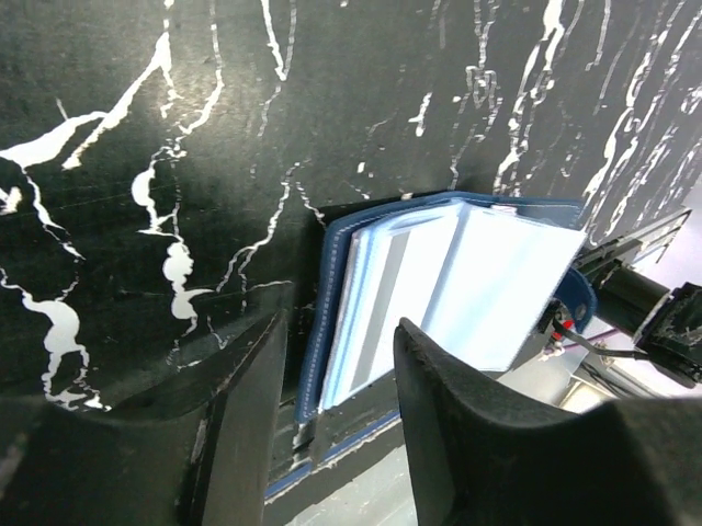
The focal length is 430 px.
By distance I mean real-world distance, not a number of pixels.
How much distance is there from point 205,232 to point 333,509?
0.278 meters

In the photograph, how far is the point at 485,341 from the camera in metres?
0.234

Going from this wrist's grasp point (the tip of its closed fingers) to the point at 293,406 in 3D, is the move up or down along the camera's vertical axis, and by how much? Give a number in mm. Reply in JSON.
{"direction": "down", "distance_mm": 50}

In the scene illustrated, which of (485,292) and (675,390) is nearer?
(485,292)

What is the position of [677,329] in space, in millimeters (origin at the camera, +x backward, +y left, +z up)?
(-396, -312, -59)

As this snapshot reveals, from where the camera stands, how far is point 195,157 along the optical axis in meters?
0.113

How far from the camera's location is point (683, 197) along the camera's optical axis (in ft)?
1.898

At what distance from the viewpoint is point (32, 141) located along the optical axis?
8.8 cm

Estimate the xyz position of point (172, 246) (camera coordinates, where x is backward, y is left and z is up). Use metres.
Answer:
(-0.122, 0.048, 0.006)

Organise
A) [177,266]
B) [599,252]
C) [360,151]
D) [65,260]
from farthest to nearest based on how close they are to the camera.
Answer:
[599,252]
[360,151]
[177,266]
[65,260]

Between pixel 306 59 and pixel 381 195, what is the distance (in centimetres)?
6.4

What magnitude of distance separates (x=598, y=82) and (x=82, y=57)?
25.6 cm

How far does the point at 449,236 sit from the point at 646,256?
565mm

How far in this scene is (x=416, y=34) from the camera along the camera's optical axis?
0.138m

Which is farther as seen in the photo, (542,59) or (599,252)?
(599,252)

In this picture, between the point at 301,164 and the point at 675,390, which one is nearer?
the point at 301,164

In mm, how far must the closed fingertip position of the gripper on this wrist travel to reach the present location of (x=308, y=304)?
29

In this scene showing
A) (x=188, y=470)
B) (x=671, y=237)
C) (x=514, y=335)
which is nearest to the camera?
(x=188, y=470)

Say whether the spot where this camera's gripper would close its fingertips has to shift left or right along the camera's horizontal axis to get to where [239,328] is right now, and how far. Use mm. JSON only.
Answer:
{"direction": "left", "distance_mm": 36}

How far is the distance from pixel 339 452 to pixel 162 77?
242mm

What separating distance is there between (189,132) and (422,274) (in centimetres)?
12.3

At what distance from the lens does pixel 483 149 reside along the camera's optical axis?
199 mm

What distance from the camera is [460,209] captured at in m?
0.196

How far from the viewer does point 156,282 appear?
0.124m

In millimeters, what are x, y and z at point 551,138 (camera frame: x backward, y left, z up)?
(-237, -115, 71)

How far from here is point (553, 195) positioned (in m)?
0.282

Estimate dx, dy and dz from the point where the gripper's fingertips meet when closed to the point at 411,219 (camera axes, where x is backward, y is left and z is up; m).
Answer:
(-0.021, -0.029, 0.037)
